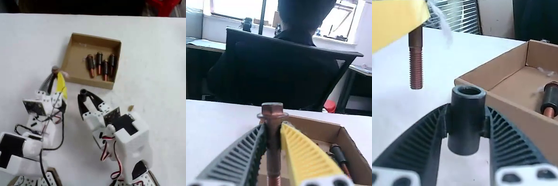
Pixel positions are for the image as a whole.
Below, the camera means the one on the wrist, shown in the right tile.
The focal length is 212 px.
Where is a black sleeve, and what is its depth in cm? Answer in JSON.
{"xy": [467, 119], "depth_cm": 11.8}
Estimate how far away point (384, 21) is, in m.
0.100
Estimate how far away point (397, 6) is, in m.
0.107
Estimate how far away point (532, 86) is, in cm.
27.3
